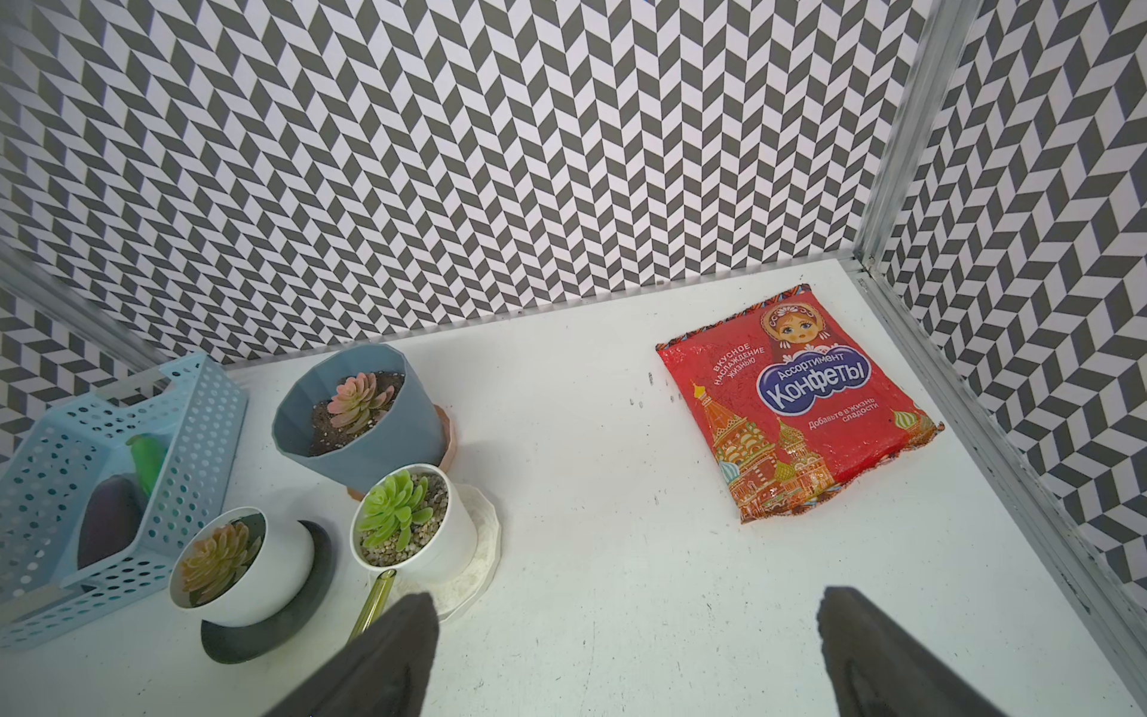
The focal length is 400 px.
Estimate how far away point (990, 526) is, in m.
0.37
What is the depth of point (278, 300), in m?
0.62
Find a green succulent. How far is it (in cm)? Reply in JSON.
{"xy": [392, 501], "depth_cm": 35.2}
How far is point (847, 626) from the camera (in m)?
0.08
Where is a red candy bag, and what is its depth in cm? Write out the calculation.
Location: (802, 414)
Opposite edges: (758, 303), (847, 483)
Apparent size = sqrt((847 - 758)^2 + (483 - 303)^2) = 201 px
True size: about 21.9 cm
Depth = focal length * true size / apparent size = 400 * 21.9 / 201 = 43.6 cm
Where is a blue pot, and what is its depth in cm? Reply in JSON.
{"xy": [408, 439], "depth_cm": 42.7}
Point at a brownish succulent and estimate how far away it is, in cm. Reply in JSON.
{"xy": [356, 399], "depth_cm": 41.7}
